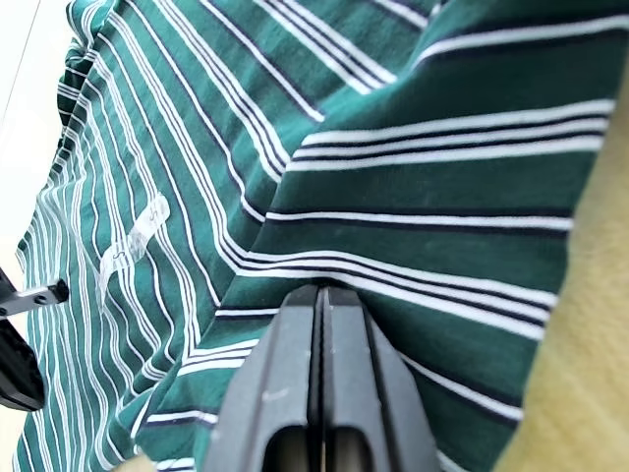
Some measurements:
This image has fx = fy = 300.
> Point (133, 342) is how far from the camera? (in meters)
~0.174 m
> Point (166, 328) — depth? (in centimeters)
~15.4 cm
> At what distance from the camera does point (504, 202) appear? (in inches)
~2.4 in
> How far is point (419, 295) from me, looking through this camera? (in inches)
~2.8 in
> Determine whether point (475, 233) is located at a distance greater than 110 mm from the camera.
No
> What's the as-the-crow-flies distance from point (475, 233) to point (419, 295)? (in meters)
~0.019 m
